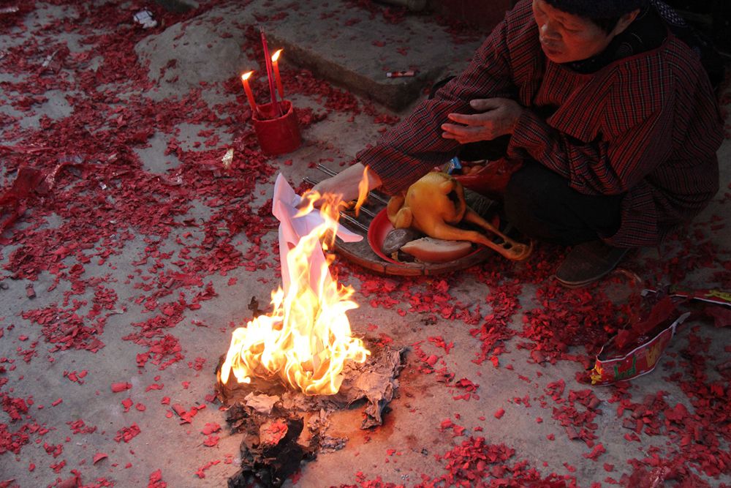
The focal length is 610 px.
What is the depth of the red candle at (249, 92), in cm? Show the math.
Endpoints: (249, 70), (253, 113)
Real size ≈ 26.2 cm
Size in pixels = sqrt((253 - 249)^2 + (113 - 70)^2) = 43 px
Distance from the camera = focal length * real size / size in pixels = 610 * 26.2 / 43 = 371.7 cm
